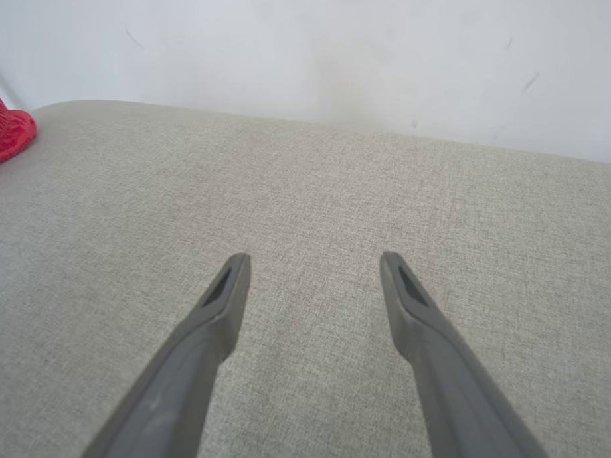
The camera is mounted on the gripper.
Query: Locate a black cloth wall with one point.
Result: no black cloth wall visible
Query: Find the pale wall and give the pixel.
Result: x=366, y=50
Query: The surface at x=426, y=26 or the surface at x=546, y=358: which one is nearer the camera?
Result: the surface at x=546, y=358
